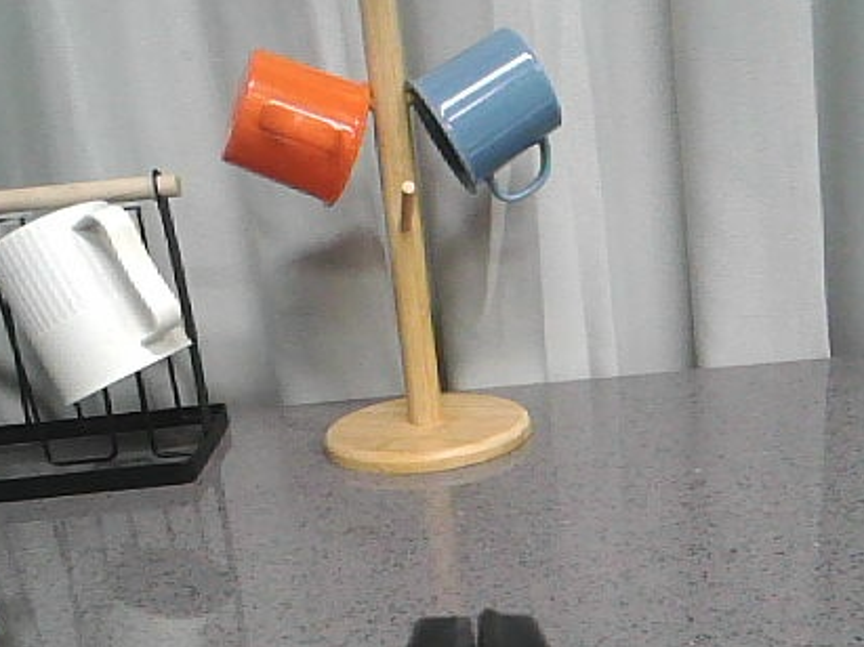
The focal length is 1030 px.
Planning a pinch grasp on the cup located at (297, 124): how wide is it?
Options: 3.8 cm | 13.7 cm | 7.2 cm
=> 7.2 cm
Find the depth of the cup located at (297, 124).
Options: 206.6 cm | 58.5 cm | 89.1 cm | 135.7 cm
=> 58.5 cm
